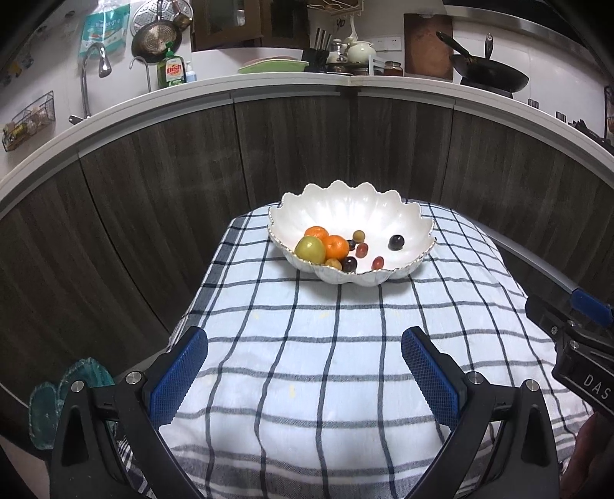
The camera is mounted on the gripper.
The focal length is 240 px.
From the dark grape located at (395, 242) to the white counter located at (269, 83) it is 0.506m.
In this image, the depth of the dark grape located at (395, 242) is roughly 0.385m.
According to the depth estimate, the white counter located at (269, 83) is 0.480m from the camera.
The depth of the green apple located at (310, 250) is 0.330m.
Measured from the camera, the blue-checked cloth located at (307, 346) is 0.270m away.
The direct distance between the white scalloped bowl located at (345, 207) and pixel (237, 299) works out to 0.290m.
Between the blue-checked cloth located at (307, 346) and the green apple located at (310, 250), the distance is 0.132m.
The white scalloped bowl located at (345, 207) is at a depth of 0.480m.
